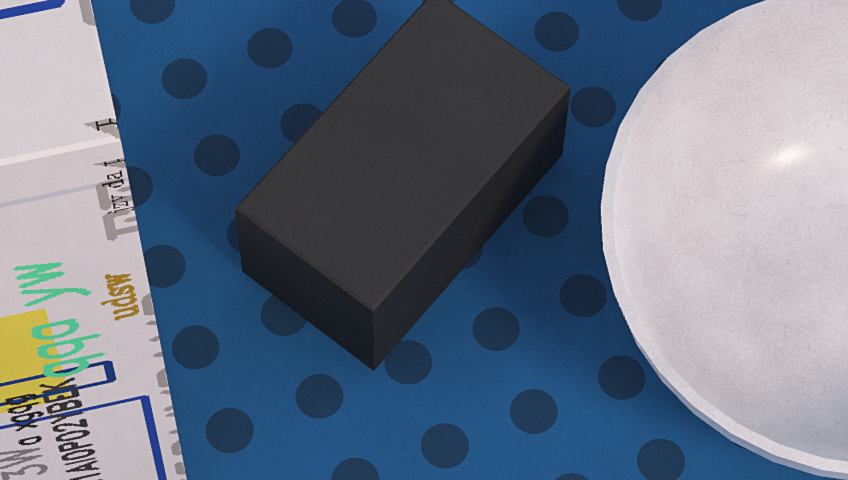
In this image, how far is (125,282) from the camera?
517mm

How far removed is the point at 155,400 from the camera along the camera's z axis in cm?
57.2

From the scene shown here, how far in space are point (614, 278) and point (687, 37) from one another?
0.108m

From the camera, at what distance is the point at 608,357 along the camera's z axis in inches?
29.83

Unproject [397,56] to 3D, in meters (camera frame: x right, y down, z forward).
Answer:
(-0.007, -0.047, 0.746)

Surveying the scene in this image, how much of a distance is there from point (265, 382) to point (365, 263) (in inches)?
2.03

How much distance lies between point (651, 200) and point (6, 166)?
310 mm

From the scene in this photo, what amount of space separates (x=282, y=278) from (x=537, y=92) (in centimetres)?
8.1

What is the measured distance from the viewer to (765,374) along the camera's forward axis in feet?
2.464

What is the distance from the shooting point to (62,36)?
1.552 feet

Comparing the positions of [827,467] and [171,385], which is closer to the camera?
[827,467]

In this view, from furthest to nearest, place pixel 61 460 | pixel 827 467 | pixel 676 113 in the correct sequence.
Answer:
pixel 676 113
pixel 827 467
pixel 61 460

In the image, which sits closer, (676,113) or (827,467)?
(827,467)

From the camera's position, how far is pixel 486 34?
2.456 feet

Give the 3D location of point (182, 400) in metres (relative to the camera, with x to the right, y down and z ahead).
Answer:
(-0.062, 0.041, 0.752)

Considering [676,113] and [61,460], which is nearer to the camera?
[61,460]

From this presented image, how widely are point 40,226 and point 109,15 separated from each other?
1.034 ft

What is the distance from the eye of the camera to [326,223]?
2.384ft

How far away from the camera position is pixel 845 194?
2.534 feet

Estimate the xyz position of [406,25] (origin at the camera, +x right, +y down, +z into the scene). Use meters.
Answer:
(-0.004, -0.055, 0.749)

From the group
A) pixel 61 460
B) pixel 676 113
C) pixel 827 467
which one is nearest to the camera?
pixel 61 460

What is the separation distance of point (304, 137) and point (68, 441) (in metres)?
0.174

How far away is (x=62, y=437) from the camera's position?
578 mm
